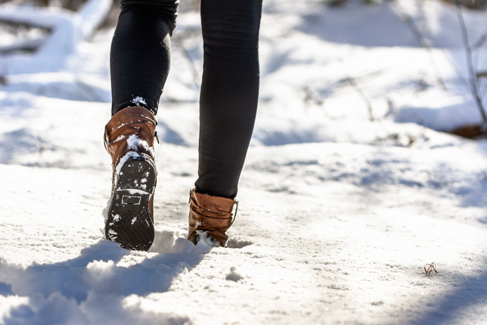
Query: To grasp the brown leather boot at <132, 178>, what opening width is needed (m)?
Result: 0.080 metres
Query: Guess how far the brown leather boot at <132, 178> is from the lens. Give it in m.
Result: 1.189 metres
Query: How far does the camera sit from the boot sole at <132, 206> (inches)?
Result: 47.3 inches
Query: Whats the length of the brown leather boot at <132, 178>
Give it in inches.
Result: 10.4 inches
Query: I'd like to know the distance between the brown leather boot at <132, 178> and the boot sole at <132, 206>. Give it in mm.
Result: 54 millimetres
